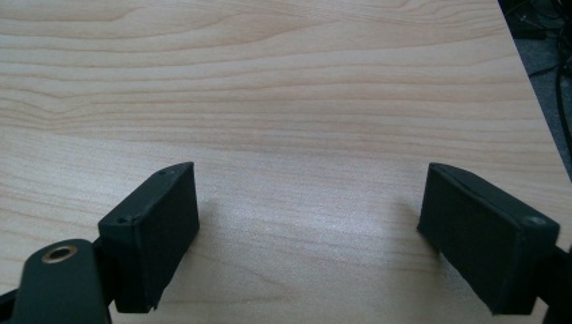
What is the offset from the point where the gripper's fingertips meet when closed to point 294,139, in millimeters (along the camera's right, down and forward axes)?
(-5, -18, 6)

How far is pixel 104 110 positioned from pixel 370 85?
117mm

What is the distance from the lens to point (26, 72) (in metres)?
0.136

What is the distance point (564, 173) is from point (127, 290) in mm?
151

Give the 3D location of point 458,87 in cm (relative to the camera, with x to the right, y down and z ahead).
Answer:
(7.9, -3.4, 13.2)

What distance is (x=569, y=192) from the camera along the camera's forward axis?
0.107 m

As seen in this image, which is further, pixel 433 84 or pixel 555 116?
pixel 555 116

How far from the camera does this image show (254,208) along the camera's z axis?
10.4cm

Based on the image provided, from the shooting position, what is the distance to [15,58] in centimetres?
14.0

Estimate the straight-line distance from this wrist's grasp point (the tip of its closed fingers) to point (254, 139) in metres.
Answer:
0.028

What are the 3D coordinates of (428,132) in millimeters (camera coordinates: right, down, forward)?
(59, -12, 120)

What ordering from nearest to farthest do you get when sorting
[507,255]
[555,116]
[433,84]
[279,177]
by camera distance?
[507,255], [279,177], [433,84], [555,116]

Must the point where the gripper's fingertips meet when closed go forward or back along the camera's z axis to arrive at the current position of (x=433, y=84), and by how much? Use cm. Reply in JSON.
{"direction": "forward", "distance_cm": 2.0}

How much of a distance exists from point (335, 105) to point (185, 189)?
0.243ft

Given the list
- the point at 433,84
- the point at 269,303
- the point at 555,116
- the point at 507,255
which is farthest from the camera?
the point at 555,116

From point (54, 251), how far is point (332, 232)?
0.076m

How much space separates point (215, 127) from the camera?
0.397ft

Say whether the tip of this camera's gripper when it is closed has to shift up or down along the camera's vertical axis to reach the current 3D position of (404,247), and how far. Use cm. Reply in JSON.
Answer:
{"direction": "down", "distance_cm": 2.0}

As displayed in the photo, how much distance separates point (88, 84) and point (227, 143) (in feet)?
0.242

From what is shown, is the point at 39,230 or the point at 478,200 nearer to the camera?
the point at 478,200

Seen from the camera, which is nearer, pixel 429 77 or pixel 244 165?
pixel 244 165

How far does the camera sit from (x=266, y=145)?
4.60 inches

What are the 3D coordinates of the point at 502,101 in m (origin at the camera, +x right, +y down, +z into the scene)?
(0.096, -0.027, 0.128)

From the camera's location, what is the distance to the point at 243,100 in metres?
0.128

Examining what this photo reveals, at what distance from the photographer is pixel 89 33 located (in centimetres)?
15.0

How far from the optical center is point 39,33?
149 millimetres

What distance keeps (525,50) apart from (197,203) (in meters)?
1.374
